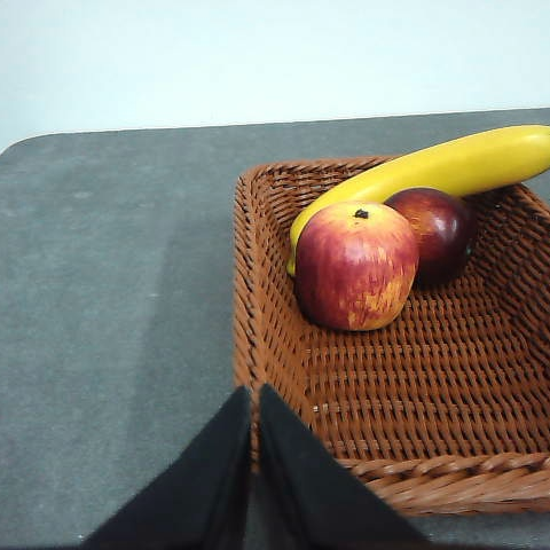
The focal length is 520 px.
Question: If the picture were reflected across its vertical centre line, is the apple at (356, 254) then to the left or right of the banana?
Answer: right

Question: If this photo were printed on clear film and viewed from the back, would the banana be on the left or right of the apple?
Answer: left

